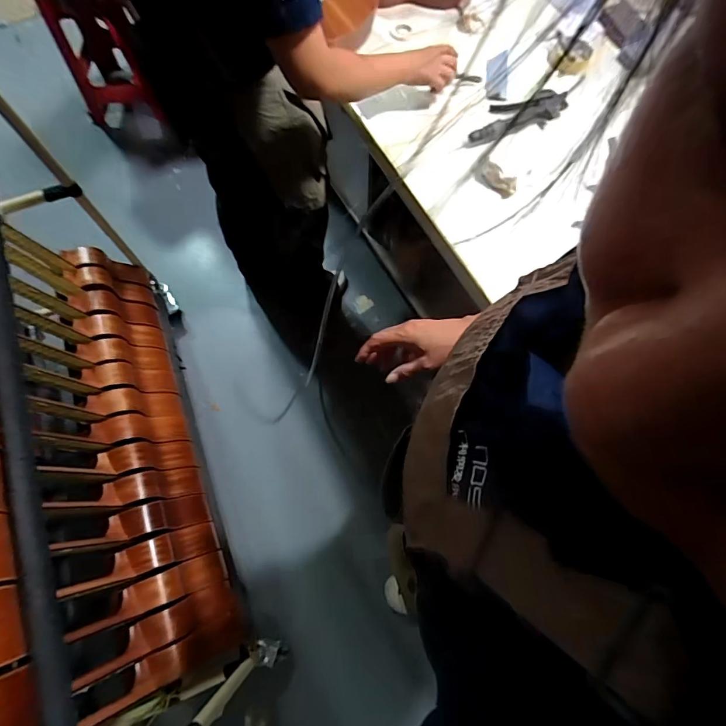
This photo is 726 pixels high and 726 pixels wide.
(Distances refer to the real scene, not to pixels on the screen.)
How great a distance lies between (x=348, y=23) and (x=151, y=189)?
1.161m

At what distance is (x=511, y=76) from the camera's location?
84.9 centimetres

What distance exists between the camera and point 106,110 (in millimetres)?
1784

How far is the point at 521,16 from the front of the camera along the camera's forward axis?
0.916 meters

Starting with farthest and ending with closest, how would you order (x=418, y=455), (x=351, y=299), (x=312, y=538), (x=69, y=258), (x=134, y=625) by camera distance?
(x=351, y=299) > (x=312, y=538) > (x=69, y=258) > (x=134, y=625) > (x=418, y=455)

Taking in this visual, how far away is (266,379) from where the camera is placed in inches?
56.40

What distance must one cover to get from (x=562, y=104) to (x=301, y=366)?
40.26 inches

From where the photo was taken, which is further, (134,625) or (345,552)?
(345,552)

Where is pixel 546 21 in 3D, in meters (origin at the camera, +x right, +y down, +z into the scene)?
(0.393, -0.732, 0.896)

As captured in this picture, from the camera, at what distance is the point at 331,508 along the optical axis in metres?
1.374

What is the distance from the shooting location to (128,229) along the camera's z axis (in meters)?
1.626

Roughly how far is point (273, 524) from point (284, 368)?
1.659 ft

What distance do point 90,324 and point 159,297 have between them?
0.326 m

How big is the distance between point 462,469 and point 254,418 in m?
1.220

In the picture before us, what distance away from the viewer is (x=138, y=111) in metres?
1.820

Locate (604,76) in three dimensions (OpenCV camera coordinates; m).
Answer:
(0.496, -0.588, 0.859)

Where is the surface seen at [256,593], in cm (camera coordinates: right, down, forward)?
(-30.7, 66.4, 120.3)

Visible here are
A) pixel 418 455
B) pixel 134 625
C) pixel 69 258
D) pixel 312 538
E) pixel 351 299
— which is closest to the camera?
pixel 418 455

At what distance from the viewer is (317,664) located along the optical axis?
1.132m

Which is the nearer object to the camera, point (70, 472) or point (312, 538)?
point (70, 472)

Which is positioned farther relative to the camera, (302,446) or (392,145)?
(302,446)

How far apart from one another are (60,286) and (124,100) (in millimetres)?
1165

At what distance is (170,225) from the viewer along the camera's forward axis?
1708mm
